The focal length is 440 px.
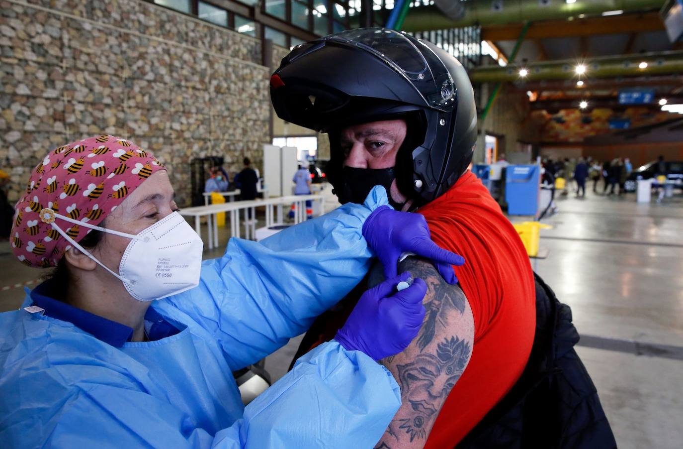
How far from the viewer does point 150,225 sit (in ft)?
3.71

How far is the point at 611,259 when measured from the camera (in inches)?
248

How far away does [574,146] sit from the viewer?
35344 mm

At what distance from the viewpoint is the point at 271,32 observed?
42.8 feet

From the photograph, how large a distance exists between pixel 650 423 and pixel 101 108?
9.84 meters

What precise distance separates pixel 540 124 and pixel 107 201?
39246mm

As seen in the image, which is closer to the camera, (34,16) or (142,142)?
(34,16)

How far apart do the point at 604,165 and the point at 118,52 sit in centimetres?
2074

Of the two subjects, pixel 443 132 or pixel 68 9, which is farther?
pixel 68 9

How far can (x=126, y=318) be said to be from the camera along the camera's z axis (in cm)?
111

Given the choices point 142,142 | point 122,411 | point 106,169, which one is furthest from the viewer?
point 142,142

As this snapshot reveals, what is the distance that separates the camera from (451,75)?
4.22 ft

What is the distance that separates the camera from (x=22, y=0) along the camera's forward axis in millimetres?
7645

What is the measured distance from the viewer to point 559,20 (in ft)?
55.4

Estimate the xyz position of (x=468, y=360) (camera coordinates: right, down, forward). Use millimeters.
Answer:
(256, 275, 899)

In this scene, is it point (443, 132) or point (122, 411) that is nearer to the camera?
point (122, 411)

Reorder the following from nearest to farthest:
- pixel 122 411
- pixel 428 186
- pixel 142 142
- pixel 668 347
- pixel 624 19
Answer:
pixel 122 411, pixel 428 186, pixel 668 347, pixel 142 142, pixel 624 19

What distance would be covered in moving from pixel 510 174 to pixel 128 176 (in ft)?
34.5

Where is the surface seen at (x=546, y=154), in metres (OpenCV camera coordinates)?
(16.84, -5.78, 36.53)

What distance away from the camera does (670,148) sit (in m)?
30.3

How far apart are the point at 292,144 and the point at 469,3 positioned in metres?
7.66

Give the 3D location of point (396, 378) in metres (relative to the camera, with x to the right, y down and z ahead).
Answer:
(0.11, 0.29, 0.85)

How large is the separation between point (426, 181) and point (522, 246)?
301mm
